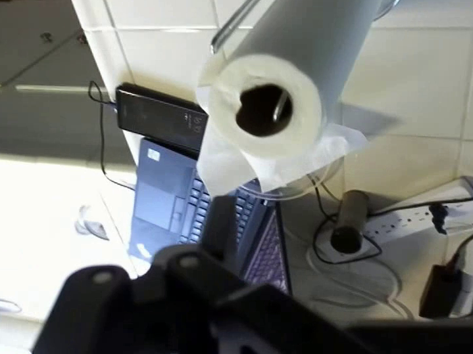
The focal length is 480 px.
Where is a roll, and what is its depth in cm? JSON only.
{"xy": [277, 86], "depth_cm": 31.4}
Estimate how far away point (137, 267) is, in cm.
103.9
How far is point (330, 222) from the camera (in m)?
0.768
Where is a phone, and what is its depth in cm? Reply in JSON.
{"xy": [157, 115], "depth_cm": 72.3}
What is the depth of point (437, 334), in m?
0.093
